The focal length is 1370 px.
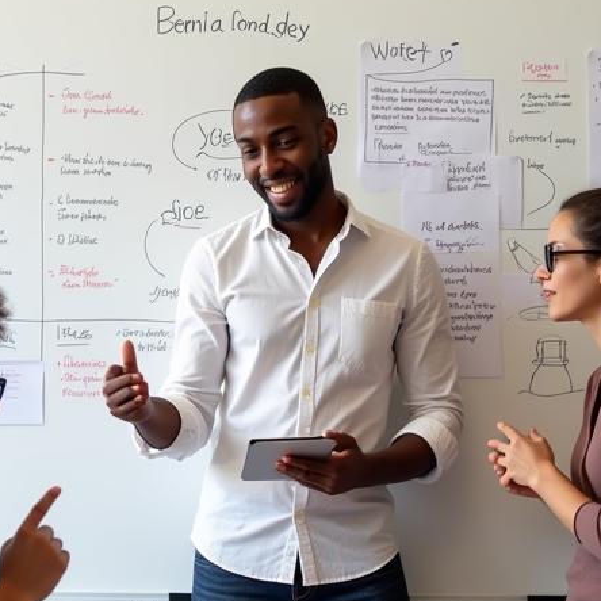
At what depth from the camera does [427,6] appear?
132 inches

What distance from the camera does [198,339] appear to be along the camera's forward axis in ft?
10.2

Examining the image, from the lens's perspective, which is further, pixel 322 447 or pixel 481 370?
pixel 481 370

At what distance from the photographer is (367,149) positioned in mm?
3327

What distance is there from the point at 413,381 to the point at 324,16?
3.00ft

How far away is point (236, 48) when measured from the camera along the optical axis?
3.35 meters

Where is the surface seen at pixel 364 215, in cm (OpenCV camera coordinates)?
(15, -20, 328)

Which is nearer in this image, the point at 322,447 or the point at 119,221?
the point at 322,447

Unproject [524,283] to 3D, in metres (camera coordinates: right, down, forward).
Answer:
(0.54, -0.04, 3.29)

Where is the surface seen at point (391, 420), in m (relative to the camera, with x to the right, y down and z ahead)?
(0.22, 0.29, 3.24)

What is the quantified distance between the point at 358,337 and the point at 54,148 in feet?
2.93

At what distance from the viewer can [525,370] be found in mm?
3275

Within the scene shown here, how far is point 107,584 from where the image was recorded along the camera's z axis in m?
3.25

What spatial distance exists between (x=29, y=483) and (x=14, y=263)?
0.54 metres

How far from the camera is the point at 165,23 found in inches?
132

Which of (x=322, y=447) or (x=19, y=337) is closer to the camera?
(x=322, y=447)

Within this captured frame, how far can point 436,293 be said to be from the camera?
3173mm

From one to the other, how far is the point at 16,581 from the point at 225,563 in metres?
1.07

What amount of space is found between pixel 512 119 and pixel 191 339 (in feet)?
3.12

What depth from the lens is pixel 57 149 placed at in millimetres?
3338

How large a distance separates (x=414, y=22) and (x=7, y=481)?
1.48 metres
